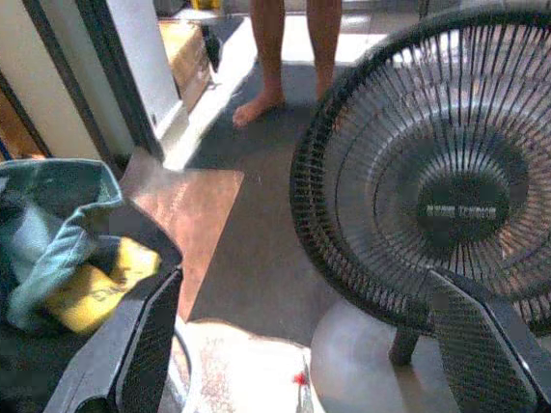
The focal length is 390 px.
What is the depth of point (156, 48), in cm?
110.3
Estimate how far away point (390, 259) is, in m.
0.406
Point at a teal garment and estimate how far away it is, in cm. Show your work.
Pixel: (28, 216)
Edges: (38, 160), (38, 332)
Apparent size = 332 - 160 = 172 px
Physical size ≈ 10.5 cm
Depth = focal length * physical size / apparent size = 390 * 10.5 / 172 = 23.8 cm
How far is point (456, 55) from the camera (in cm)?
31.9
